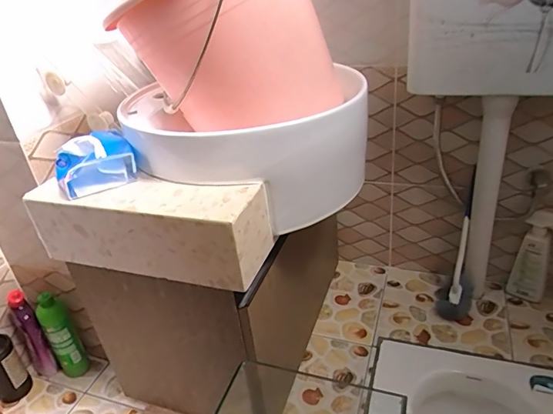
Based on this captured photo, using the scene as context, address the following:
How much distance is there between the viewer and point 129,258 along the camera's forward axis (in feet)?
2.153

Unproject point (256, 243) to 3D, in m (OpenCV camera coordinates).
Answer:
(-0.030, 0.053, 0.626)

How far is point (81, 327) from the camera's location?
39.59 inches

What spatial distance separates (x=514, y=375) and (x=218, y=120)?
2.688 feet

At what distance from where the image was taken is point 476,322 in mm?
1037

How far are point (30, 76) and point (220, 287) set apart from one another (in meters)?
0.547

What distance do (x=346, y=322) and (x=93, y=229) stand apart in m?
0.680

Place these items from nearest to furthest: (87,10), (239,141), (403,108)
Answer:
(239,141), (87,10), (403,108)

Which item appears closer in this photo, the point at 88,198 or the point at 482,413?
the point at 88,198

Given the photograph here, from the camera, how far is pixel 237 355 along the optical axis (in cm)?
70.8

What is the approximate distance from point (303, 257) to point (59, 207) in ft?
1.567

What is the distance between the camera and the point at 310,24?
2.285ft

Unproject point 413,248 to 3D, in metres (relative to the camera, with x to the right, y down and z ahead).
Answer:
(0.381, 0.114, 1.197)

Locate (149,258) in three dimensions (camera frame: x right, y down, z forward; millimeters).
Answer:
(-187, 77, 640)

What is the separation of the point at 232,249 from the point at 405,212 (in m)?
0.701

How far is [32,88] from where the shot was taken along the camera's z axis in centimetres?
80.4

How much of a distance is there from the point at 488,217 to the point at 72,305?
1.008m

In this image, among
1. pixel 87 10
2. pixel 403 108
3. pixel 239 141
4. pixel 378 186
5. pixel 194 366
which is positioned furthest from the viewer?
pixel 378 186

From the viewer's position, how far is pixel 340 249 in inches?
50.38

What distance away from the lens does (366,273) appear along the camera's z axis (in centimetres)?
125.3

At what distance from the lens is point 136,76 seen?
96.0cm

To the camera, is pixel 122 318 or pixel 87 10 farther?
pixel 87 10

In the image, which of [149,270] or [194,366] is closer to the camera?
[149,270]
